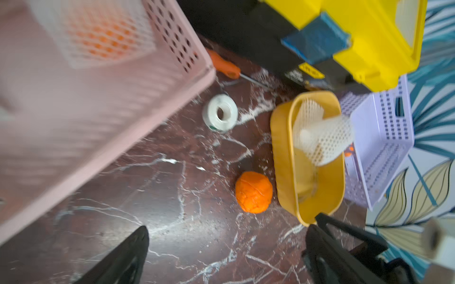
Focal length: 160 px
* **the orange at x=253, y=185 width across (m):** 0.063
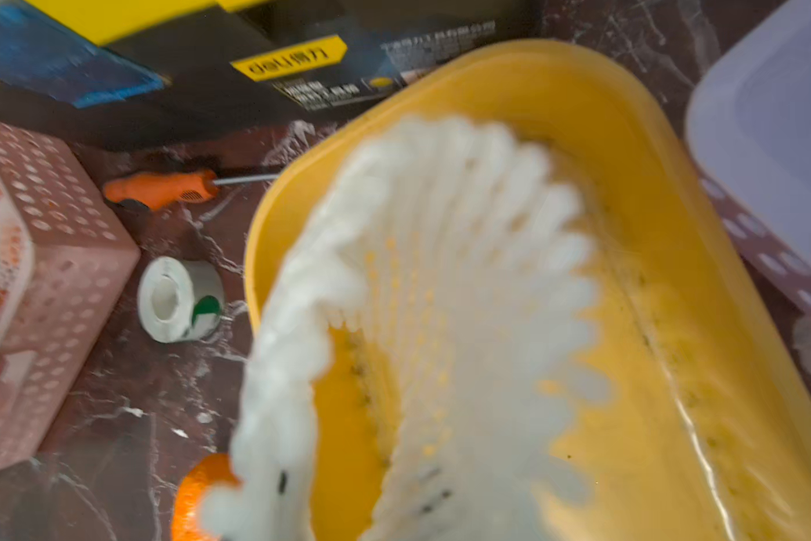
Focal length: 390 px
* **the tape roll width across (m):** 0.060
